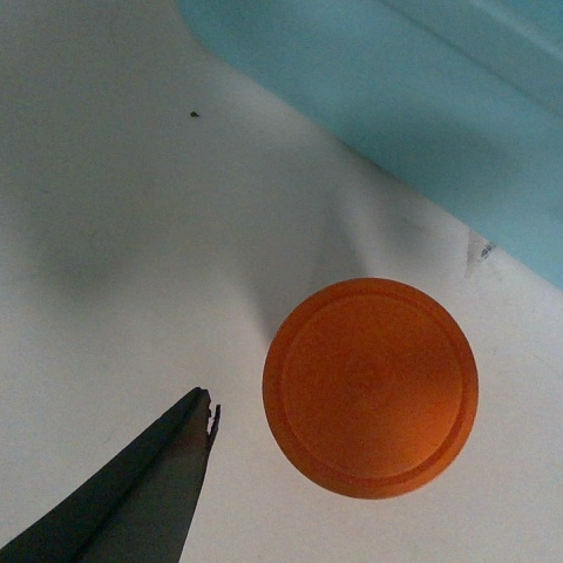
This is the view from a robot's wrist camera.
Work out how far the orange cylinder is from the camera's viewpoint. (in mm) Tell me briefly. The depth is 99 millimeters.
how wide would u say the orange cylinder is
(in mm) Tell me briefly. My estimate is 46 millimeters.
